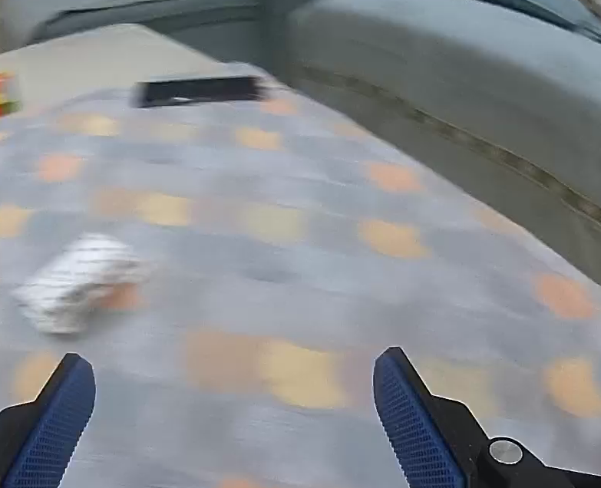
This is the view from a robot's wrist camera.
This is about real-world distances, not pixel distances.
**how far between the point at (193,35) and the point at (104,275)**
46 inches.

**How much distance separates the camera from the point at (193,35)?**
50 inches.

**Can you tell if the point at (494,342) is closer to the camera than the point at (366,56)? (Y/N)**
Y.

**Estimate the camera's range to the point at (569,142).**
31 inches.

**How do the point at (104,275) and the point at (84,117) compare, which is closer to the camera?**
The point at (104,275).

**What's the distance between the point at (494,342) and the point at (569,142)?**
27 inches.

**Find the depth of the point at (338,441).**
9 inches.

**From the point at (338,441), how far is the point at (84,117)?**
19 inches.

